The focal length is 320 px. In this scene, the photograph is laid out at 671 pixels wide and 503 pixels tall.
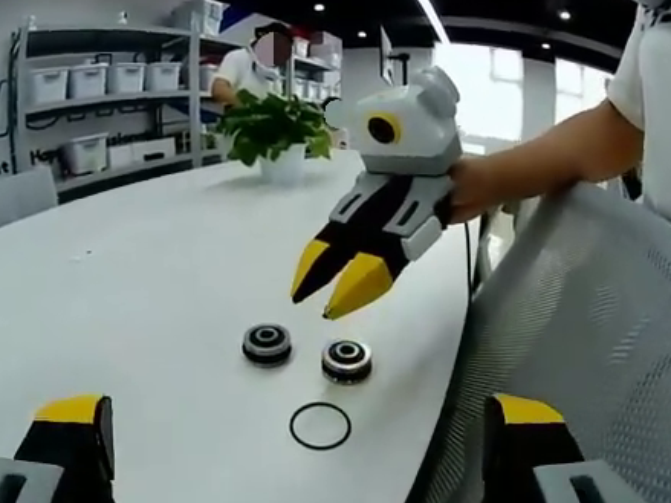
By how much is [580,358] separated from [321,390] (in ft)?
0.654

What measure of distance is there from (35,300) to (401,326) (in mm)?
513

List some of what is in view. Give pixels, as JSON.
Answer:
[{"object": "grey mesh chair", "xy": [624, 341]}]

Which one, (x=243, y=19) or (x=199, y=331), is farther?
(x=243, y=19)

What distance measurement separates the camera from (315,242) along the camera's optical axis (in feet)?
0.810

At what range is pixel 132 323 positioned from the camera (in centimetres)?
30.8

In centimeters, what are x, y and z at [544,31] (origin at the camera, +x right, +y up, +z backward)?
(318.6, 323.9, -320.3)

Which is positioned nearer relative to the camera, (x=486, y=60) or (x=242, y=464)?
(x=242, y=464)

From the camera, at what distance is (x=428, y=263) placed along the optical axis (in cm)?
47.8

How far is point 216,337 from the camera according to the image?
0.992ft

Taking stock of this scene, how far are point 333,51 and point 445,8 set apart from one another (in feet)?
6.148

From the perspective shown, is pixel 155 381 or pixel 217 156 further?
pixel 217 156

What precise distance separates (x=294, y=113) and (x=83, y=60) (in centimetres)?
229.7

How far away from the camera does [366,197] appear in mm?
259

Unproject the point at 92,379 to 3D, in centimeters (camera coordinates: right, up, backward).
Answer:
(-22.4, -12.1, -22.1)

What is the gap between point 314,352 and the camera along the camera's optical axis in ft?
0.953

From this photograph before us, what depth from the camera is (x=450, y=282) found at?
0.424 metres

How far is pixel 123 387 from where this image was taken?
0.222m
